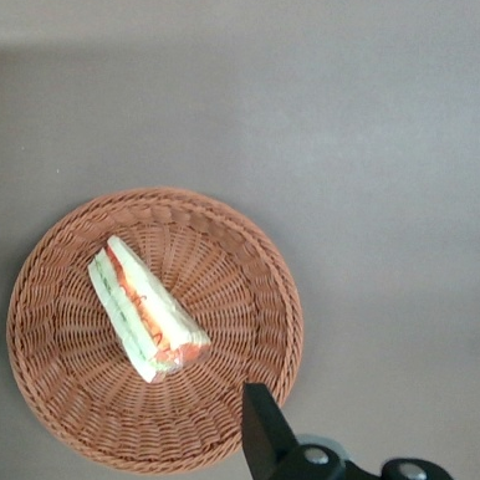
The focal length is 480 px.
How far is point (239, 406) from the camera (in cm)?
51.0
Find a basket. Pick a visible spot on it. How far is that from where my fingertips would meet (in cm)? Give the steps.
Where the fingertips would meet: pixel (132, 383), depth: about 16.3 cm
Basket: pixel (178, 424), depth: about 52.3 cm
Forward = object depth - fingertip depth = 52.3 - 16.3 = 36.0 cm
Right of the fingertips: about 2.3 cm
Down from the fingertips: about 16.1 cm
Total distance = sqrt(forward^2 + right^2 + down^2) = sqrt(36.0^2 + 2.3^2 + 16.1^2) = 39.5 cm
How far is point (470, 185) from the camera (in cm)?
52.2
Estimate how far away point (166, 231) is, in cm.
51.0
